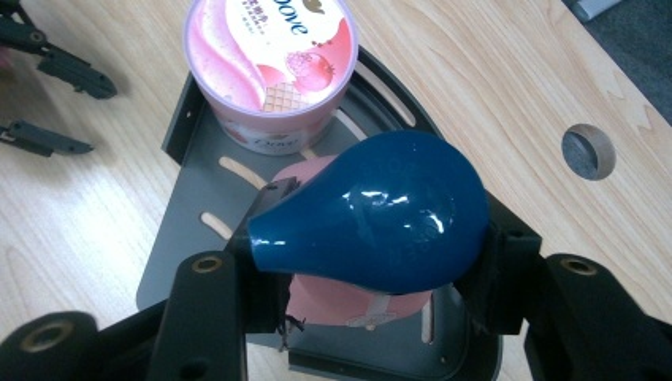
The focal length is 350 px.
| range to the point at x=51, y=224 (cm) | 22 |
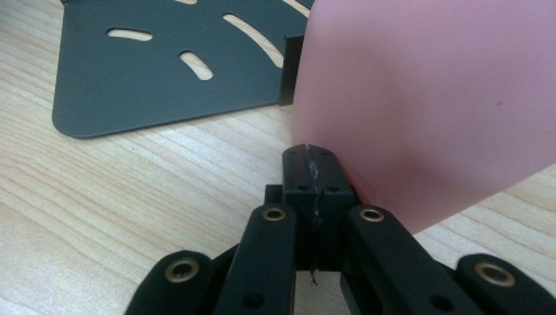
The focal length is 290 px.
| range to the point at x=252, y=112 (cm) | 14 |
